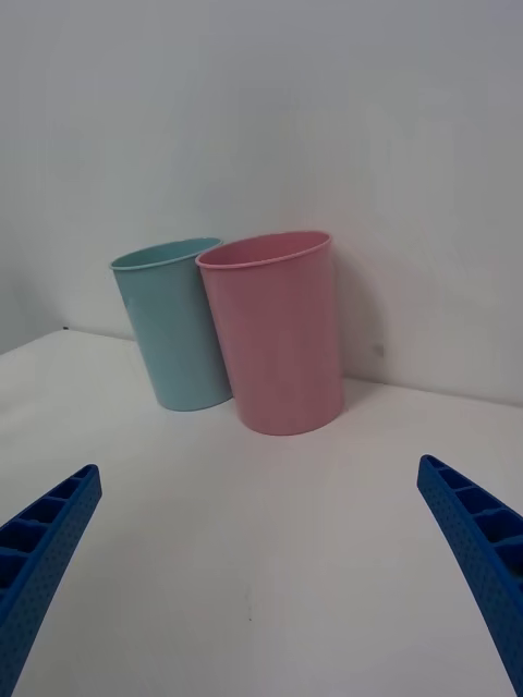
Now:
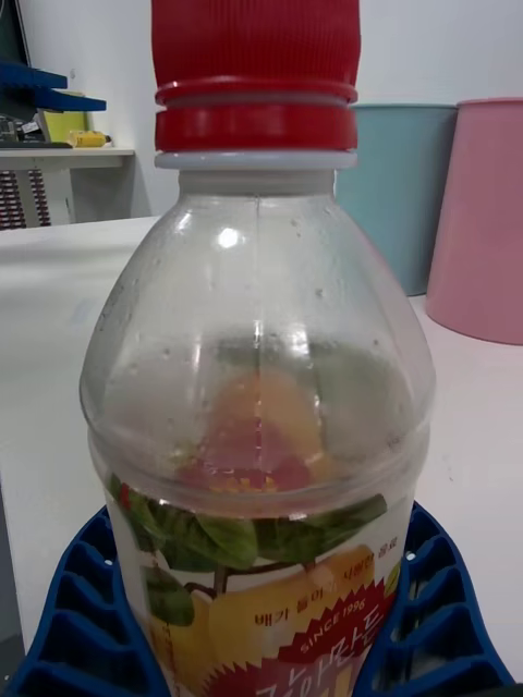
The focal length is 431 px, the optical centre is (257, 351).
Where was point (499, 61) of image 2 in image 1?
[229, 197]
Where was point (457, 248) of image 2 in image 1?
[236, 370]
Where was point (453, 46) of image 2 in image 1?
[193, 185]
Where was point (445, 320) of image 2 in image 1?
[251, 425]
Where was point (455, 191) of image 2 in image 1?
[218, 327]
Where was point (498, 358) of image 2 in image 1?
[293, 454]
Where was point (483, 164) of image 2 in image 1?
[227, 310]
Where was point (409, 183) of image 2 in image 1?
[186, 319]
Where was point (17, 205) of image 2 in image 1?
out of view
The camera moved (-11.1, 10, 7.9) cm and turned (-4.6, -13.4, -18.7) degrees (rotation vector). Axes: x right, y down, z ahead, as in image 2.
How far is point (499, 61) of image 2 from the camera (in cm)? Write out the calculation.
Match in image 1: (229, 197)
Lens distortion: too large to triangulate
Estimated depth ≈ 51.6 cm
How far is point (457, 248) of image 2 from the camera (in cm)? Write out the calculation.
Match in image 1: (236, 370)
Lens distortion: small
With the camera's turn undone = (236, 370) rotated by (4.6, 13.4, 18.7) degrees = (337, 345)
Shift in x = 337 − 457 = -120 px
Pixels from centre = 337 − 257 = 80 px
Depth = (focal length × move right − pixels from centre × move ahead) ÷ shift = (431 × (-11.1) − 80 × 7.9) ÷ (-120) = (-4784.1 − 632) ÷ (-120) = -5416.1 ÷ (-120) = 45.1 cm
